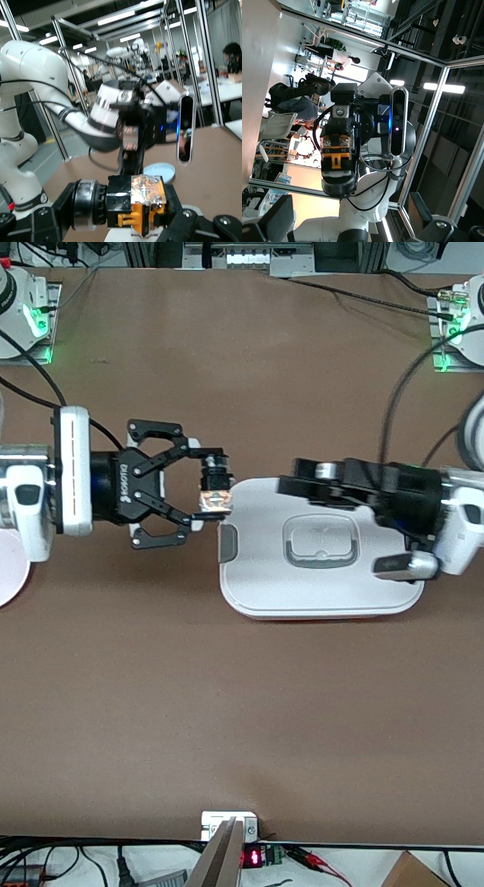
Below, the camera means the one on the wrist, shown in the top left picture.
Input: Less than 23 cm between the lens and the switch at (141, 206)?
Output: Yep
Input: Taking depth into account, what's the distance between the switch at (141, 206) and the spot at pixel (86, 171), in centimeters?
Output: ~116.2 cm
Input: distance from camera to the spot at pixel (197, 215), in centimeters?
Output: ~10.7 cm
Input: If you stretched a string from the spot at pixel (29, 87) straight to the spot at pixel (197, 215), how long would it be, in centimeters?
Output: ~55.0 cm
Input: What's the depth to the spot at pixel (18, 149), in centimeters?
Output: ~74.0 cm
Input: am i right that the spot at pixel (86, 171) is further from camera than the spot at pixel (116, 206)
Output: Yep
